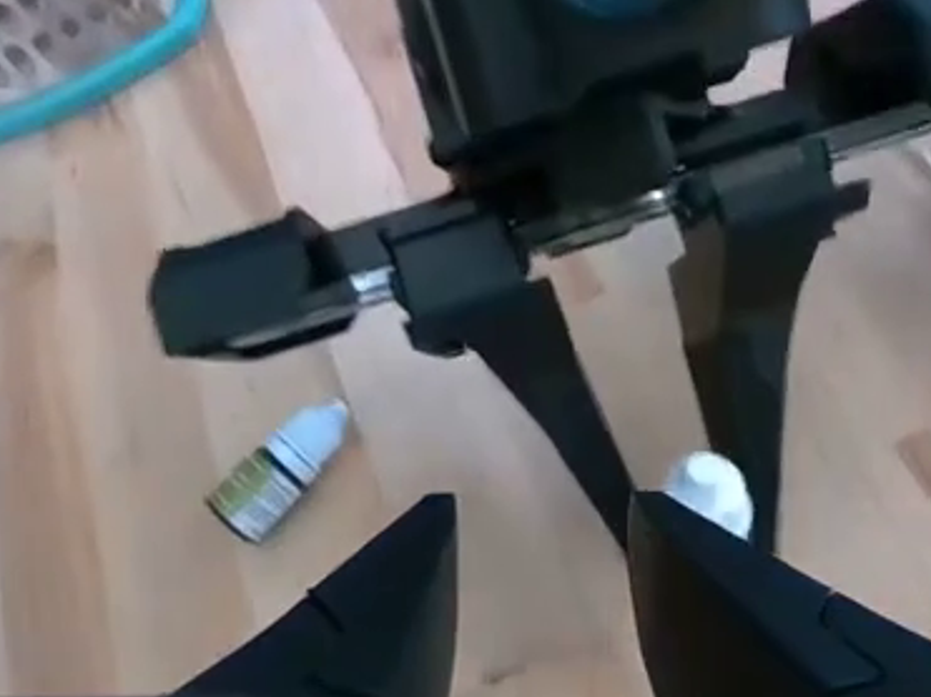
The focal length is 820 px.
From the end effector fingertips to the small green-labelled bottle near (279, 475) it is 141 millimeters.
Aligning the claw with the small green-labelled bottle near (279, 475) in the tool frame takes 68 millimeters left and 47 millimeters down.
